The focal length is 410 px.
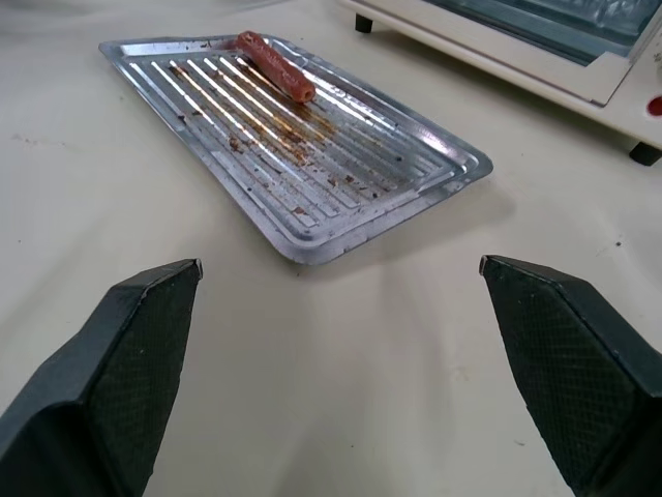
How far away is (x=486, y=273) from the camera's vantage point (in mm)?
103

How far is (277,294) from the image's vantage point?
0.165 meters

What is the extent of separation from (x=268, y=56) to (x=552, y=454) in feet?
0.980

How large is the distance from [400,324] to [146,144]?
174 millimetres

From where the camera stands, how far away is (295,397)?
135 millimetres

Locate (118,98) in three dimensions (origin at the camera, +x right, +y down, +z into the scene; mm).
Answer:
(-135, -96, 264)

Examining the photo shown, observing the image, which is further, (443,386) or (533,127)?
(533,127)

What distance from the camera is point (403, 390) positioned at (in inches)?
5.61

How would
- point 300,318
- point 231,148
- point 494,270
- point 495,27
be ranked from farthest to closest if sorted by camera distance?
point 495,27 → point 231,148 → point 300,318 → point 494,270

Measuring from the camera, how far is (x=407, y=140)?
0.272 meters

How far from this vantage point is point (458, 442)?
0.131 m

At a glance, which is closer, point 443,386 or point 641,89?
point 443,386

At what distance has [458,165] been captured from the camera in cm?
25.3

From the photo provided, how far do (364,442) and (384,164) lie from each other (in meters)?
0.166

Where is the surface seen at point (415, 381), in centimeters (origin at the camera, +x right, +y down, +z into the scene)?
(3.1, 4.8, 14.6)

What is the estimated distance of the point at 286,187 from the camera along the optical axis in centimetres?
21.7

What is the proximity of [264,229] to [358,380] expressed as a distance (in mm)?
75

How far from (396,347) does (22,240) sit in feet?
0.519

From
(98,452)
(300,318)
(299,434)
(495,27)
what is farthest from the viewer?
(495,27)

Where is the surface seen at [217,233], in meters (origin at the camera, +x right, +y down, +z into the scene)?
(-0.050, -0.006, 0.187)

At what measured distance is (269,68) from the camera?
0.968 feet

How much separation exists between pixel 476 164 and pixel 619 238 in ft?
0.301

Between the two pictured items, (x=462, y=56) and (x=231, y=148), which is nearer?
(x=231, y=148)
